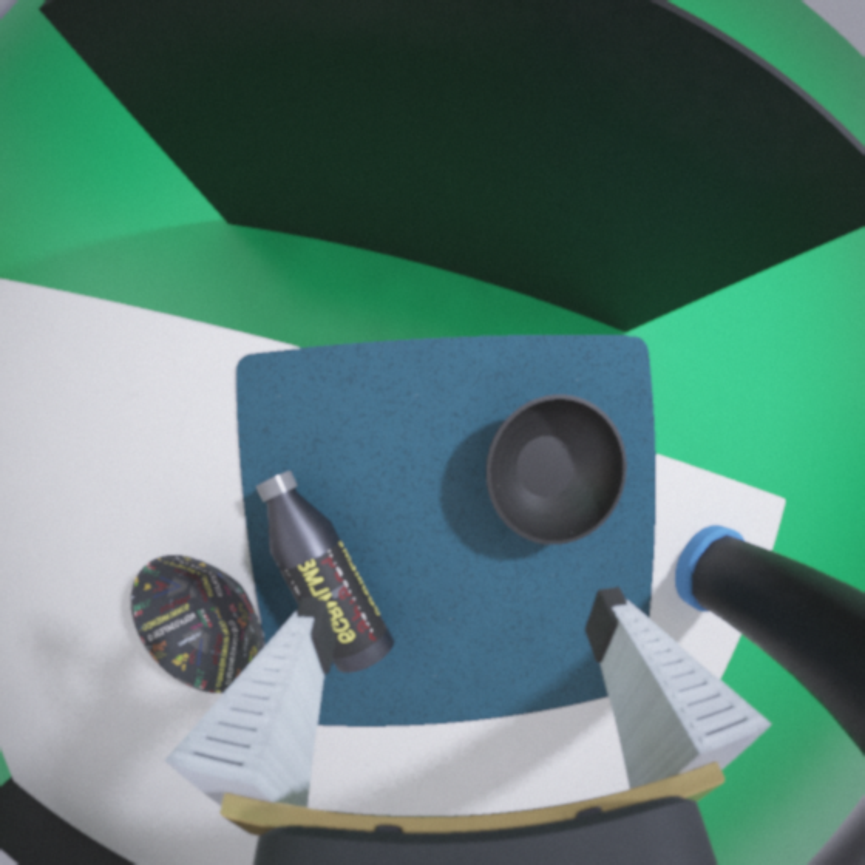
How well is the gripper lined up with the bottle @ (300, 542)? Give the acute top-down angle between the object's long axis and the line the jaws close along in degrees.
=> 66
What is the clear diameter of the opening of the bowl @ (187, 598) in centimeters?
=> 12.1
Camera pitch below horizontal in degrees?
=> 88
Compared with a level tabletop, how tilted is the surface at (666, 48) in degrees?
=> 90
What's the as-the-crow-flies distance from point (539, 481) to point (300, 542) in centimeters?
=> 19.8
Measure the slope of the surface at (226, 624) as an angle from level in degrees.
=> 0
